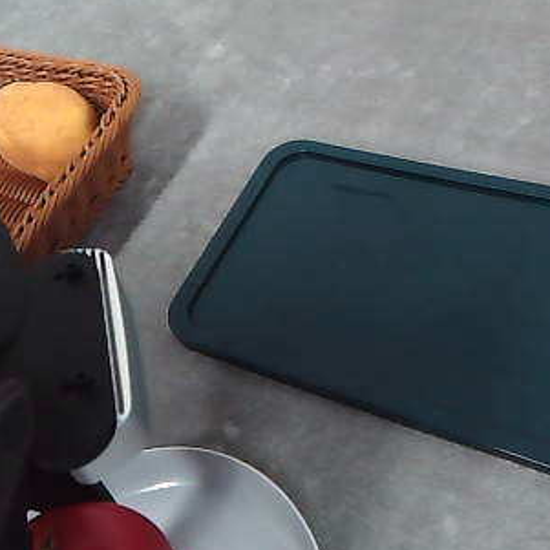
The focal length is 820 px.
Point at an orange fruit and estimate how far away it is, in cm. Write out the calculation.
Location: (35, 125)
Edges: (15, 169), (58, 84)
Span in pixels = √((58 - 15)² + (169 - 84)²) = 95 px
Actual span ≈ 6.5 cm
Distance from the camera = focal length × actual span / span in pixels = 820 × 6.5 / 95 = 56.1 cm
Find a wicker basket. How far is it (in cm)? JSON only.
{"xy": [81, 156], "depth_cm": 51.9}
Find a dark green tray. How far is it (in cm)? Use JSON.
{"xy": [435, 302], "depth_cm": 45.7}
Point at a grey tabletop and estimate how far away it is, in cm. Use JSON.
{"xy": [463, 10], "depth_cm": 61.7}
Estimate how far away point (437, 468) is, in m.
0.40
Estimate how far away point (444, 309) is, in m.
0.45
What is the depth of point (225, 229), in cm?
52.6
